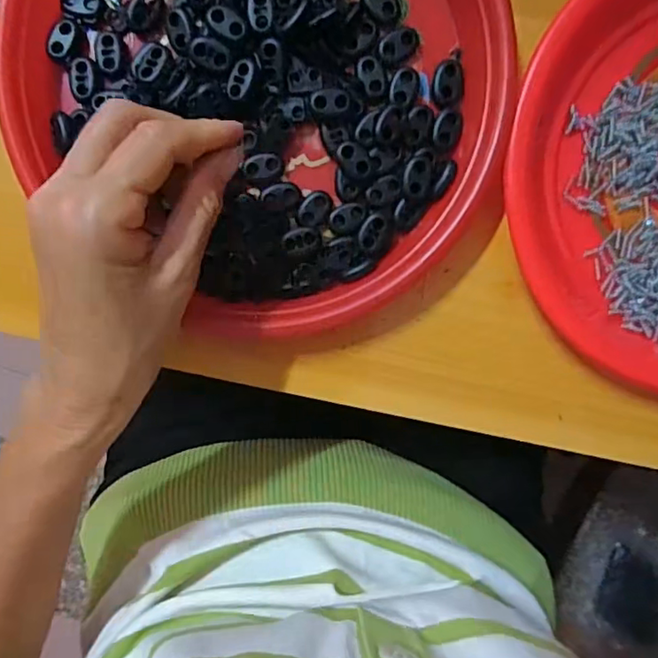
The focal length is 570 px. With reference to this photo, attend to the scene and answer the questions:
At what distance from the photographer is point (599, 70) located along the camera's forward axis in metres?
0.303

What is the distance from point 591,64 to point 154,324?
0.251 meters

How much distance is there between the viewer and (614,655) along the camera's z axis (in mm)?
694

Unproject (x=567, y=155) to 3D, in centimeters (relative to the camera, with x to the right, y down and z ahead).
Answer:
(12.4, -9.1, 31.0)

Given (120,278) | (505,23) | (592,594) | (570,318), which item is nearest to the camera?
(120,278)

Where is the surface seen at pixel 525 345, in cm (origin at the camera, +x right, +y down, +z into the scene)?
(10.8, 0.9, 32.8)

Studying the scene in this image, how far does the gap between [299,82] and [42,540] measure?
0.807 feet

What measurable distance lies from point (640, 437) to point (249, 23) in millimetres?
302

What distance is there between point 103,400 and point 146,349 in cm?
2.6

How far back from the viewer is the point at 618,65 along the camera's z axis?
30.5 cm

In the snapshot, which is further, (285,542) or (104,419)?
(285,542)

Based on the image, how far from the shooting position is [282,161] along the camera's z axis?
29.4 centimetres

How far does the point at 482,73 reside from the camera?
287 mm

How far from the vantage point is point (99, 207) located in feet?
0.641

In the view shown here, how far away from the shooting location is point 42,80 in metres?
0.270

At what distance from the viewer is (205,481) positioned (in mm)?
386

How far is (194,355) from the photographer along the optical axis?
0.295 m

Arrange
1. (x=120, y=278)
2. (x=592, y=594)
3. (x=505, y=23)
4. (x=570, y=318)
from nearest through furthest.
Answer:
(x=120, y=278) → (x=505, y=23) → (x=570, y=318) → (x=592, y=594)

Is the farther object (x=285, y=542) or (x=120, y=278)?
(x=285, y=542)

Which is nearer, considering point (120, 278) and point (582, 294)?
point (120, 278)

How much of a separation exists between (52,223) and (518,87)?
0.726 feet

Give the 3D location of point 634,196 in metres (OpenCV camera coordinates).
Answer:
(0.159, -0.070, 0.314)

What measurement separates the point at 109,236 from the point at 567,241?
0.235 m
